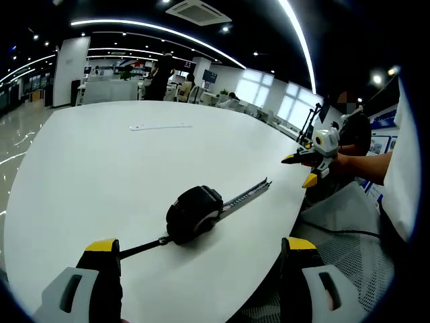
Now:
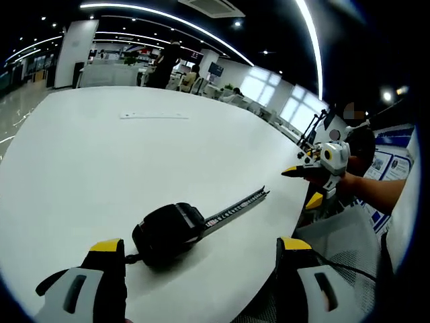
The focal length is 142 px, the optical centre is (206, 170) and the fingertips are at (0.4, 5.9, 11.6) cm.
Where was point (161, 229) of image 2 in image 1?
[192, 205]
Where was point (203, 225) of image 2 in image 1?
[221, 203]
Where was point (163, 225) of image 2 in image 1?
[193, 201]
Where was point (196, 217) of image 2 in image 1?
[216, 196]
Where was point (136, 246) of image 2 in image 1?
[167, 229]
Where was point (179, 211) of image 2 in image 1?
[204, 191]
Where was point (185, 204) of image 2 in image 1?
[206, 186]
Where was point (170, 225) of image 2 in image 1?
[198, 201]
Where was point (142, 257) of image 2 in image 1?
[173, 238]
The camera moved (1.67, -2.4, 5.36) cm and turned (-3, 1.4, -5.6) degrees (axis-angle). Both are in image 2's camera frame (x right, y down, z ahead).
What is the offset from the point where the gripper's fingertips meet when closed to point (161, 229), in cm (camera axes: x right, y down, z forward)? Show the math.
Same point in image 1: (192, 205)
Lens distortion: too large to triangulate
Estimated depth ≈ 12.3 cm
Right of the camera ≈ -4.3 cm
Down from the camera ≈ 5.6 cm
Offset = (right, down, depth) - fingertips = (-4.3, 5.6, 12.3) - (0.4, 5.9, 11.6) = (-4.7, -0.3, 0.7) cm
Is that point where the fingertips would close? maybe
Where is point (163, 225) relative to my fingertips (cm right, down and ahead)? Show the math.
Same point in image 1: (193, 201)
Lens distortion: too large to triangulate
Estimated depth ≈ 12.5 cm
Right of the camera ≈ -4.1 cm
Down from the camera ≈ 5.2 cm
Offset = (right, down, depth) - fingertips = (-4.1, 5.2, 12.5) - (0.4, 5.9, 11.6) = (-4.5, -0.7, 0.9) cm
Is that point where the fingertips would close? maybe
